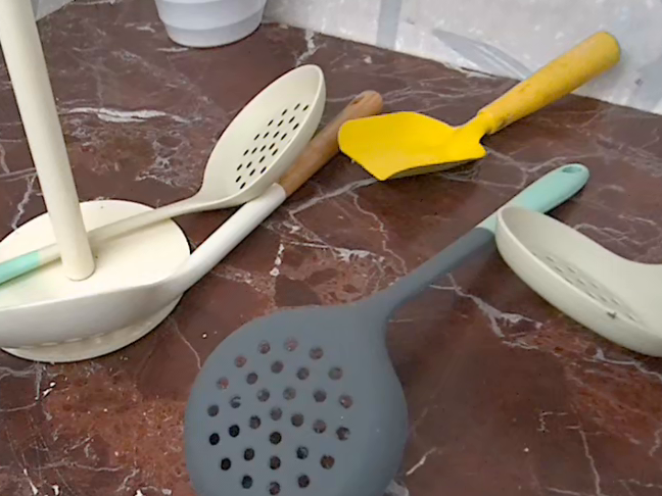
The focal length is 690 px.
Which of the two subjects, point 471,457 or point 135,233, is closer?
point 471,457

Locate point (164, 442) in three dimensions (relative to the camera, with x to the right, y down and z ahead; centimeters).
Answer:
(-8.2, 9.0, 32.7)

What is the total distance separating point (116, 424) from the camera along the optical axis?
0.33 meters

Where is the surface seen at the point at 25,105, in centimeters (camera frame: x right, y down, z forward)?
(-15.8, -7.0, 33.7)

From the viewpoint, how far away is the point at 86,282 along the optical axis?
1.324ft

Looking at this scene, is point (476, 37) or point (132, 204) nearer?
point (132, 204)

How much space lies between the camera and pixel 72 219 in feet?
1.25

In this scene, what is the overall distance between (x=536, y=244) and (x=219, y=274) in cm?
17.3

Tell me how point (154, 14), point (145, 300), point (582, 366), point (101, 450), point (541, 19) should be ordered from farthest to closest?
point (154, 14) > point (541, 19) > point (582, 366) > point (145, 300) > point (101, 450)

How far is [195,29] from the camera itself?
0.63 meters

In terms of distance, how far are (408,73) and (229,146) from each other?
170 millimetres

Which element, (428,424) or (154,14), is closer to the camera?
(428,424)

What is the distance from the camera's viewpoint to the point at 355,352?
1.010ft

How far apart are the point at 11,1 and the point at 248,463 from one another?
228 millimetres

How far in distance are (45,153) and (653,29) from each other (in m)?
0.42

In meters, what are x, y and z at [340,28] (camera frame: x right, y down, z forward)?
(0.000, -0.187, 0.681)

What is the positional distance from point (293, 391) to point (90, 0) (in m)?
0.58

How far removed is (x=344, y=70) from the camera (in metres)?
0.60

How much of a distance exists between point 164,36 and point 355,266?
13.90 inches

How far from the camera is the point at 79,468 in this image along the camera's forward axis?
31.3cm

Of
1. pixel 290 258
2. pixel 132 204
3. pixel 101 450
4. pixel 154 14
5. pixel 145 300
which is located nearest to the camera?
pixel 101 450

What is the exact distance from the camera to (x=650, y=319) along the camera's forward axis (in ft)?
1.26

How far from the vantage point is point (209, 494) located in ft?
0.96
